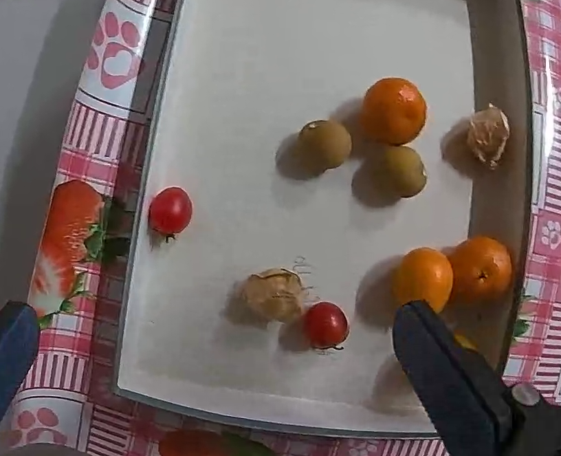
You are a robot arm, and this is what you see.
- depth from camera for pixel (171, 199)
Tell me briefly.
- Along the camera's viewing axis, pixel (171, 199) is 21.2 cm out.
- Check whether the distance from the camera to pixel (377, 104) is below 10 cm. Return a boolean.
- False
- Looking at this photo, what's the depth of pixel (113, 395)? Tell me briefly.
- The camera sees pixel (113, 395) at a depth of 22.7 cm.
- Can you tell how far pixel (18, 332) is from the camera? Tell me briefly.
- The depth of pixel (18, 332) is 8.8 cm.
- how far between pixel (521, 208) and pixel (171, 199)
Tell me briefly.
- distance from pixel (521, 208) to pixel (171, 199) is roughly 19.3 cm
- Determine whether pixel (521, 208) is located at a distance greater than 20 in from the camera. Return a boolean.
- False
